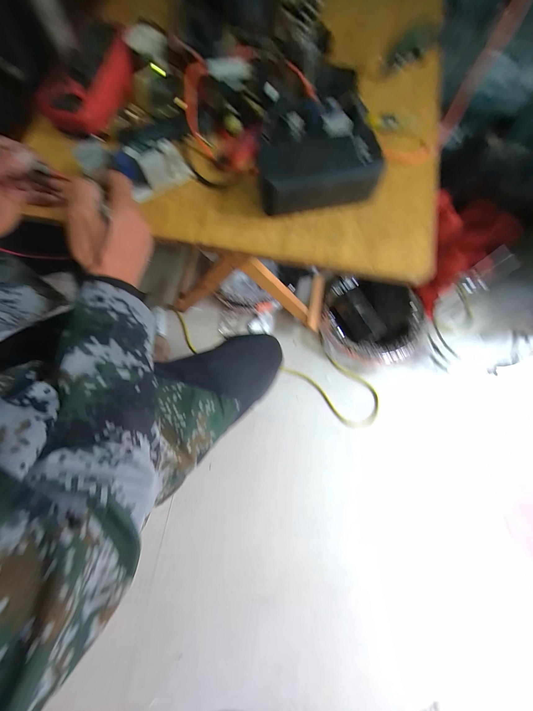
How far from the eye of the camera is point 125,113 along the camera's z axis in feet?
1.24

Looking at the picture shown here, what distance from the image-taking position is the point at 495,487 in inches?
31.12

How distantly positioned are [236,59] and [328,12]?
148 mm

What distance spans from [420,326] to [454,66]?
0.65 m

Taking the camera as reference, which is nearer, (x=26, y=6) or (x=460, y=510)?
(x=26, y=6)

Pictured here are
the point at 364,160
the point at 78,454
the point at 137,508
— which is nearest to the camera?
the point at 78,454

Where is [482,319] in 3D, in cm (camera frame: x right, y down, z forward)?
(63.7, -10.6, 72.9)

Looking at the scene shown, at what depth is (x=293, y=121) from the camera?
34.2 cm

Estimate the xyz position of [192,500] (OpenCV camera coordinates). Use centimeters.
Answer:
(-23.3, 45.2, 77.5)

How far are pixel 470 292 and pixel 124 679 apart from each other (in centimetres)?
144.2

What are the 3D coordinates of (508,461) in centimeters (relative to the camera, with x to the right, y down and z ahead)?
(78.2, 34.1, 79.9)

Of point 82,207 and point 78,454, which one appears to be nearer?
point 78,454

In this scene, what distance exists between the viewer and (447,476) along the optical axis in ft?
2.83

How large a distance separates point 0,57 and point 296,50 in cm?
55.8

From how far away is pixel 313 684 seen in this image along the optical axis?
635mm

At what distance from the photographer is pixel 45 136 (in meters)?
0.40

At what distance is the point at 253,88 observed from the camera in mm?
365

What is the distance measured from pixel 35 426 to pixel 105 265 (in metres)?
0.18

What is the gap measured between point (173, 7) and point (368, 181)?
41.5 cm

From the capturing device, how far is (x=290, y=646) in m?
0.67

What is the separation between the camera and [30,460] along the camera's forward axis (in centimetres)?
18.4

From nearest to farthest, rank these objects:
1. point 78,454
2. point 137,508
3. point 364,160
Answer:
1. point 78,454
2. point 137,508
3. point 364,160
